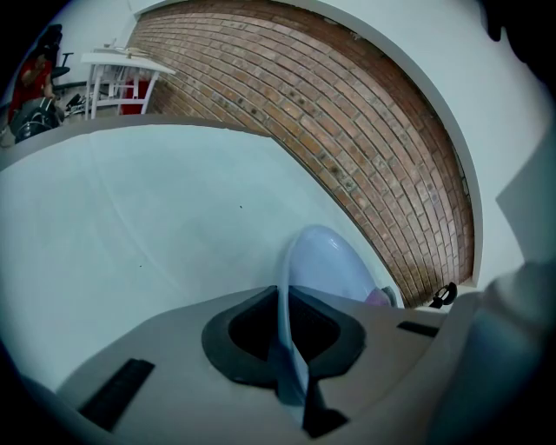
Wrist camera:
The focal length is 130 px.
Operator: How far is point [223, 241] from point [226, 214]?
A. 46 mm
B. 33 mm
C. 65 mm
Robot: B
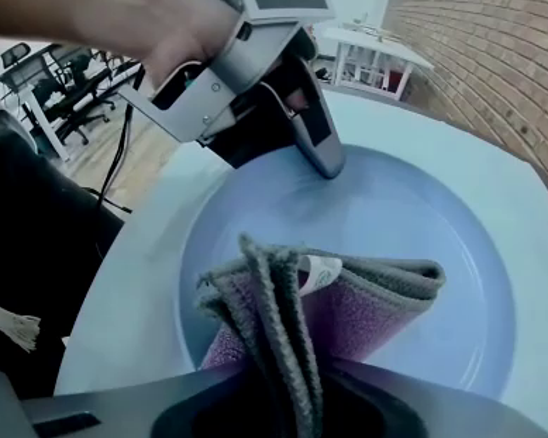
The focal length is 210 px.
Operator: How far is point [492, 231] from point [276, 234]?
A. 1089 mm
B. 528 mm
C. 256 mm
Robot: C
